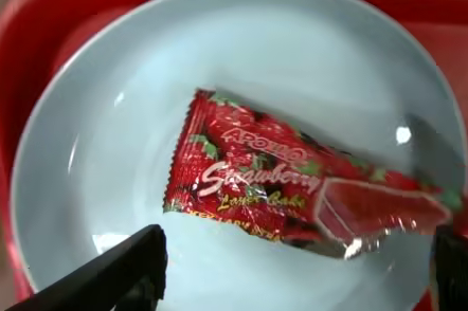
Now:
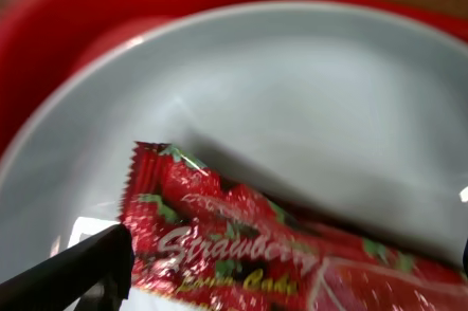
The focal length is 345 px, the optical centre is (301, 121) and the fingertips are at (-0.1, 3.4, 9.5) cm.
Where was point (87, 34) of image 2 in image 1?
[64, 27]
